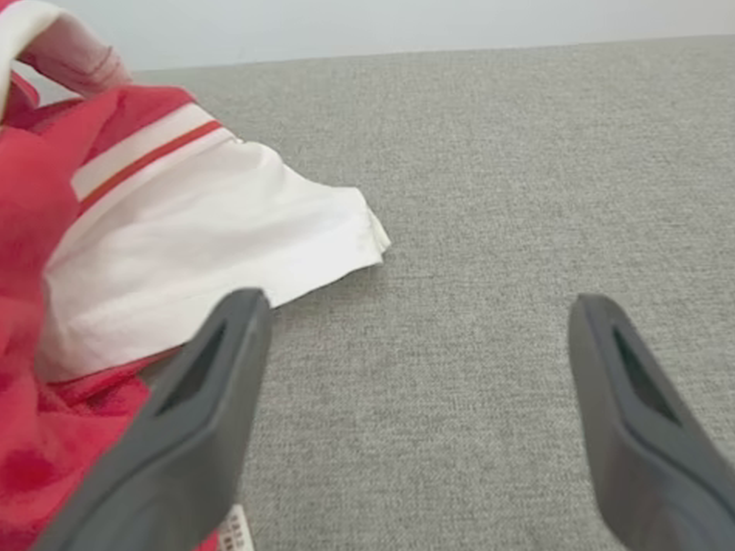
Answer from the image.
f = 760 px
the camera and point <531, 112> more than 20 cm apart? Return a boolean.
=> True
How far is point <718, 270> from me, looking through this camera, in centimeters?
=> 23.7 cm
How far does the camera sit from point <149, 328>, in centimeters?
=> 20.6 cm
I'm trying to tell which is farther from the camera, point <237, 56> or point <516, 188>.
=> Point <237, 56>
